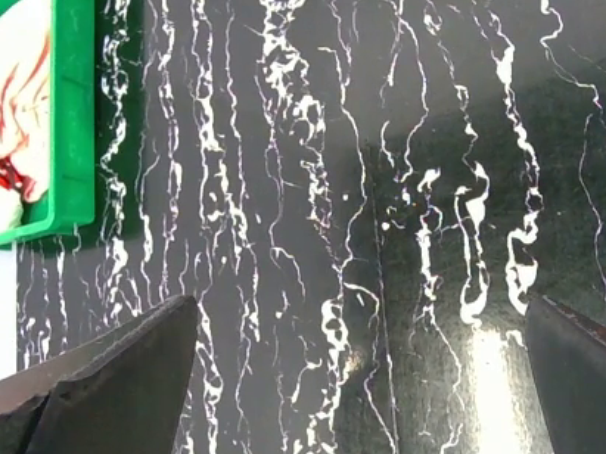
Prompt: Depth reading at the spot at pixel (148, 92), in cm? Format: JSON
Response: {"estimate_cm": 69.4}

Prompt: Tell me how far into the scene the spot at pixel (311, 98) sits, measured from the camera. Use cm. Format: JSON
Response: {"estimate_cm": 53.7}

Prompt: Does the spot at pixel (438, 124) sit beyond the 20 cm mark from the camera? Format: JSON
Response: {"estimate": true}

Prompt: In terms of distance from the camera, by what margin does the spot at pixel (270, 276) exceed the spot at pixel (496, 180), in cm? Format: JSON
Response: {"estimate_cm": 13.1}

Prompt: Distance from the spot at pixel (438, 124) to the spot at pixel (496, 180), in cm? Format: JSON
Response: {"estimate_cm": 6.8}

